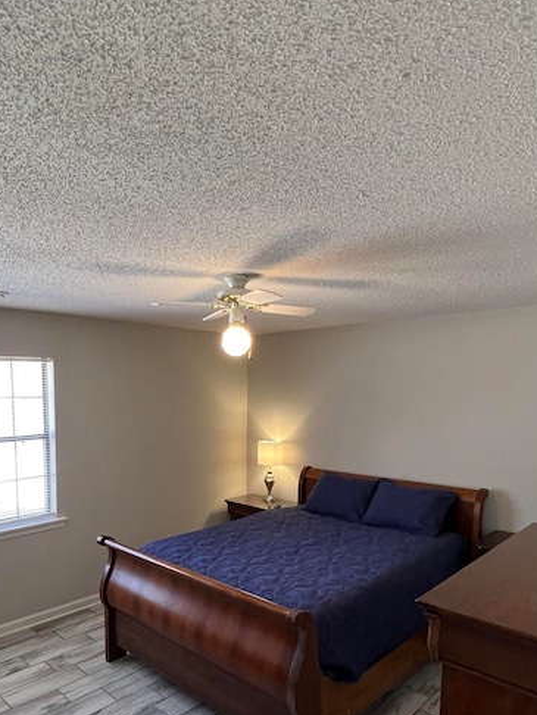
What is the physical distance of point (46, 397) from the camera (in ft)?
11.9

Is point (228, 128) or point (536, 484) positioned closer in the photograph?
point (228, 128)

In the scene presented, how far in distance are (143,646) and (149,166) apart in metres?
2.64

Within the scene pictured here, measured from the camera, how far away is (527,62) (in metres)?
1.05

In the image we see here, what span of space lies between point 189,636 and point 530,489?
2629mm

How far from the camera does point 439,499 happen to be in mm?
3753

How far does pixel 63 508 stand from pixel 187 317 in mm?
1779

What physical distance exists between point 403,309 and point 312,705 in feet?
8.96

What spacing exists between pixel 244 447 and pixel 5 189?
4.08 metres

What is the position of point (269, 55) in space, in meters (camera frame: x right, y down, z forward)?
(-0.01, -0.50, 0.96)

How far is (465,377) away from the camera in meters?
4.01

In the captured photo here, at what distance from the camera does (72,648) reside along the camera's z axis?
2.93 metres

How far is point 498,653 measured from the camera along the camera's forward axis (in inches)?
38.3

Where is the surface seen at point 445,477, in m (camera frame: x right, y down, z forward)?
(1.37, 0.99, 4.01)

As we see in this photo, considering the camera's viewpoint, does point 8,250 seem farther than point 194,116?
Yes

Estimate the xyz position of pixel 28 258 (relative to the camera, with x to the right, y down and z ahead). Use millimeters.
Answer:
(-1052, -413, 2121)

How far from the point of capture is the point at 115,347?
4017 millimetres

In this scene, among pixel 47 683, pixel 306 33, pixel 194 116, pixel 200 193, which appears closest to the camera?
pixel 306 33

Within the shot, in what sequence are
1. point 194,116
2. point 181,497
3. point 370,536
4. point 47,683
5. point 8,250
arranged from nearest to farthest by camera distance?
1. point 194,116
2. point 8,250
3. point 47,683
4. point 370,536
5. point 181,497

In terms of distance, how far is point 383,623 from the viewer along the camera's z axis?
2.50 meters

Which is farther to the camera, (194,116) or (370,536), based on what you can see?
(370,536)

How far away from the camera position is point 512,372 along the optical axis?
3.81 m

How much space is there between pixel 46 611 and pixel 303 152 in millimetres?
3575
